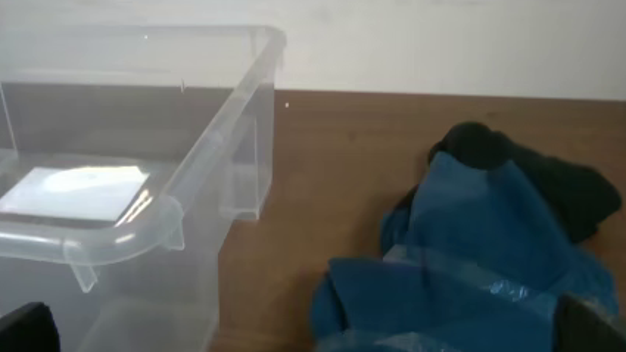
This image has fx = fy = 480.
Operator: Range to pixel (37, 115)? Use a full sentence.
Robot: The depth of pixel (37, 115) is 45.7 cm.
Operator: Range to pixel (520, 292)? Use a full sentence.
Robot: The depth of pixel (520, 292) is 24.1 cm.
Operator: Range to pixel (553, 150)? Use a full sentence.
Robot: The depth of pixel (553, 150) is 48.5 cm.
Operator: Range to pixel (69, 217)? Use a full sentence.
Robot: The depth of pixel (69, 217) is 39.8 cm.
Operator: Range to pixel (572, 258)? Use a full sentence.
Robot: The depth of pixel (572, 258) is 26.0 cm.
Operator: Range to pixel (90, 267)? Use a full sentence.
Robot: The depth of pixel (90, 267) is 18.3 cm.
